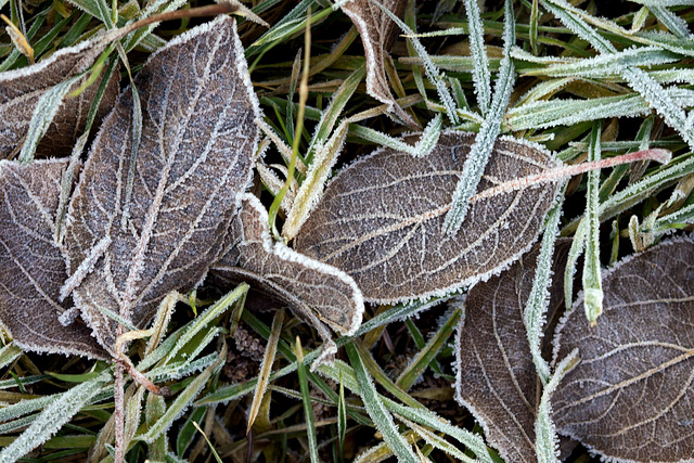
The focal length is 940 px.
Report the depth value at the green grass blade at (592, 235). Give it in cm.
23.3 centimeters.

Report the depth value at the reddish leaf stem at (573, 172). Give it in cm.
22.8 centimeters.

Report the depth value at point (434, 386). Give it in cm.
26.6 centimeters.

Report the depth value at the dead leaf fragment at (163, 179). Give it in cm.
23.3 centimeters.

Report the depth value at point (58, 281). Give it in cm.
23.7 centimeters.

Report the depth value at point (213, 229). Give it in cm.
23.6 centimeters.

